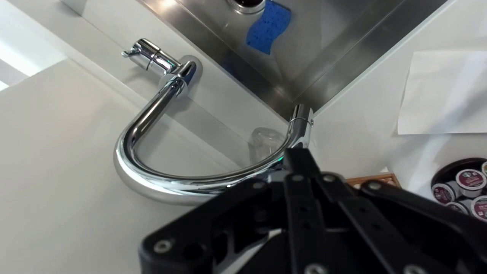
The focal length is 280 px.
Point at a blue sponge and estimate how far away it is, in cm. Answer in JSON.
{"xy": [268, 26], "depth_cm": 66.9}
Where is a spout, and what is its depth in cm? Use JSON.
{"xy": [167, 186], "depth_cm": 25.6}
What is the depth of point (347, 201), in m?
0.103
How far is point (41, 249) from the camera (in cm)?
29.8
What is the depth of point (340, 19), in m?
0.659
